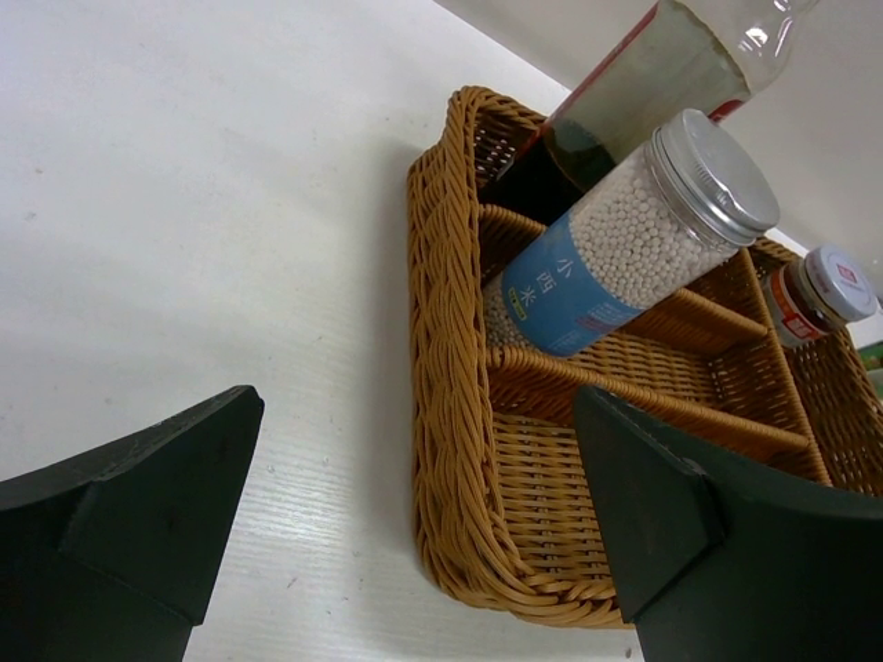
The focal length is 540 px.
1. Could you tell me how far to the left or right the wicker tray at 507,534 is from the fingers? Round it.
Around 3 centimetres to the right.
2. The bead jar at 676,210: nearer than 6 centimetres to the end effector's fingertips? Yes or no?
no
